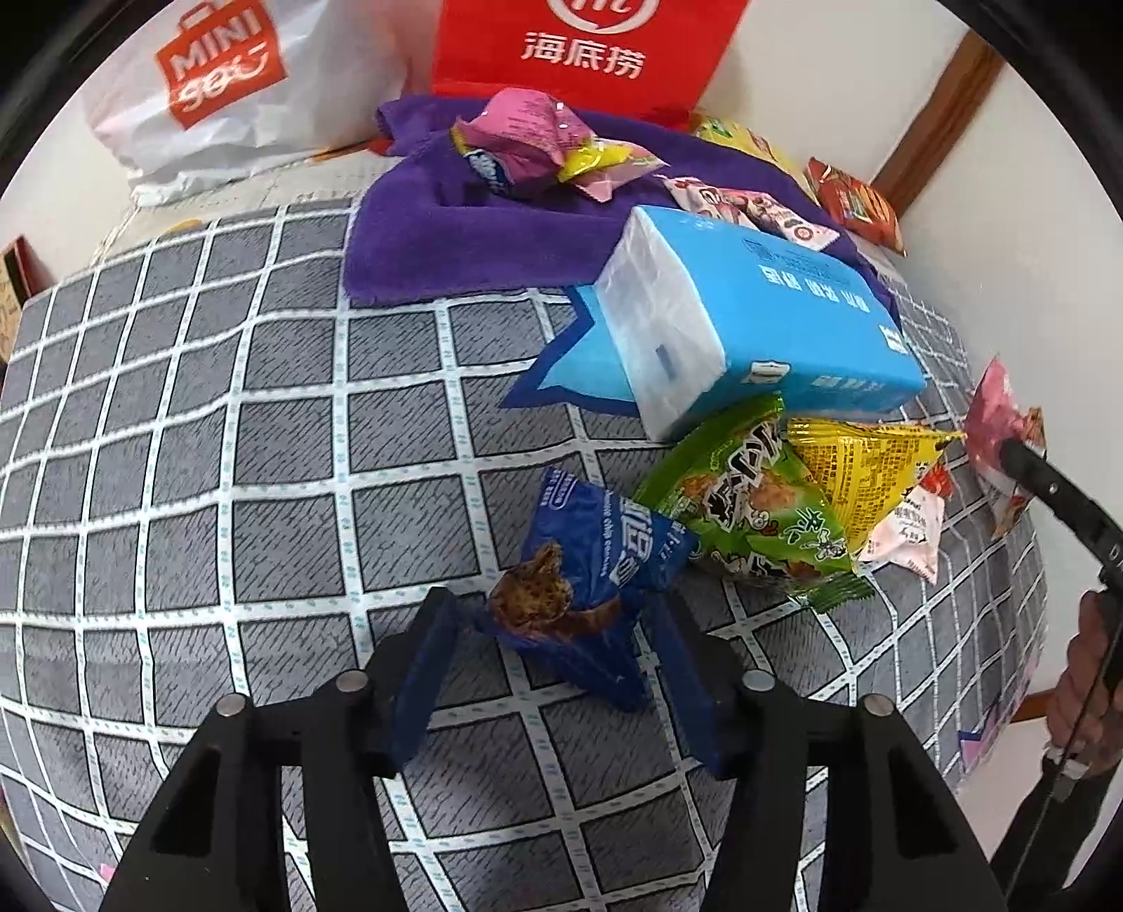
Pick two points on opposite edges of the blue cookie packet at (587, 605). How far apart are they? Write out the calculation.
Actual size ~ 5.4 cm
Edges: (557, 672), (634, 502)
Size in the image = sqrt((634 - 557)**2 + (672 - 502)**2) = 187 px
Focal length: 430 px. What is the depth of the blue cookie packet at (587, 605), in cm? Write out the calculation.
Distance from the camera = focal length * actual size / size in the image = 430 * 5.4 / 187 = 12.4 cm
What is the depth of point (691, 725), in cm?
7.3
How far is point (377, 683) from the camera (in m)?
0.072
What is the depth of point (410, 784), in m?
0.093
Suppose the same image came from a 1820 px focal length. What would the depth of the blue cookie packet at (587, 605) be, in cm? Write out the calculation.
Distance from the camera = focal length * actual size / size in the image = 1820 * 5.4 / 187 = 52.6 cm
